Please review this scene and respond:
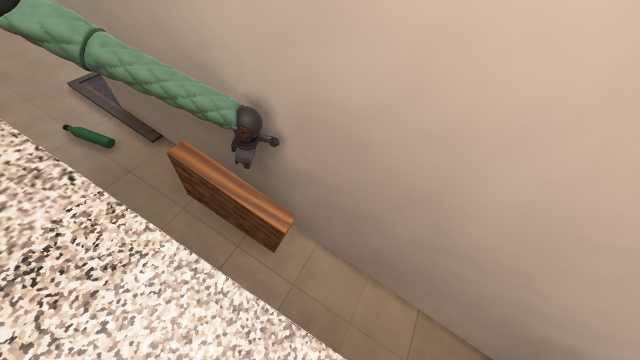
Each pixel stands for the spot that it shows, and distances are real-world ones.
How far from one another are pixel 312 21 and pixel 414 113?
261 mm

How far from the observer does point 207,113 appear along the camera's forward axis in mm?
563

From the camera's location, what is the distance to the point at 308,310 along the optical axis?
1.064 m

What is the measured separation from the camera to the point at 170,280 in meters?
0.256

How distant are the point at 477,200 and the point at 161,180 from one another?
1339 millimetres

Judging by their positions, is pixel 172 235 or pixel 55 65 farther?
pixel 55 65

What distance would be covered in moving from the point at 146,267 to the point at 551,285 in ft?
2.930

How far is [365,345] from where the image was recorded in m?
1.062

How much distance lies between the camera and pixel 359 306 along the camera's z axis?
44.76 inches

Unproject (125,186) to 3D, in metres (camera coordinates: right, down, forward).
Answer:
(-0.947, 0.032, 1.091)

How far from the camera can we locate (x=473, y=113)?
0.394 meters

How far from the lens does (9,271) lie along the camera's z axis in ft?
0.730

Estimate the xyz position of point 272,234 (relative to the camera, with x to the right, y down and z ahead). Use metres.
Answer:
(-0.164, 0.188, 0.774)

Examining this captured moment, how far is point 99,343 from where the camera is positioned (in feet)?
0.712

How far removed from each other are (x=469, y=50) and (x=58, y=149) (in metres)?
1.667

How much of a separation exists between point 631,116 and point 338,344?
1.165 meters

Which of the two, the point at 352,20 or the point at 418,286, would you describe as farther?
the point at 418,286

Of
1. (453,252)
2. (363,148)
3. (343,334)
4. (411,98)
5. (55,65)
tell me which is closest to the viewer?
(411,98)

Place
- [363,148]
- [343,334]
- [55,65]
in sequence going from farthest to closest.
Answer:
[55,65] → [343,334] → [363,148]

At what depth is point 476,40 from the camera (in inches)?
12.77

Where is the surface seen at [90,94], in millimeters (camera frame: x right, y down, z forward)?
(-1248, -465, 1219)

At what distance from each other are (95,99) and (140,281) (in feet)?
4.941

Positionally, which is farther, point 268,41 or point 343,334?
point 343,334
